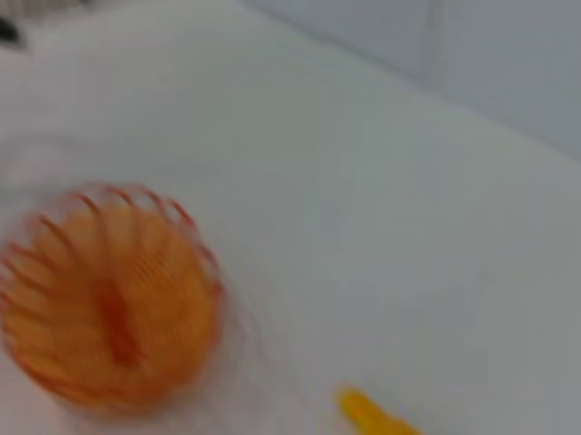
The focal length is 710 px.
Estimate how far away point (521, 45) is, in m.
0.585
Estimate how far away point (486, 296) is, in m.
0.449
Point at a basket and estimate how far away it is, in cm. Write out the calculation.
Pixel: (110, 292)
Endpoints: (11, 357), (204, 247)
Span in the image = √((204 − 11)² + (357 − 247)²) = 222 px
Real span ≈ 15.0 cm
Distance from the camera = focal length × real span / span in the image = 710 × 15.0 / 222 = 48.0 cm
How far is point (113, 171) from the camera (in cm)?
59.6
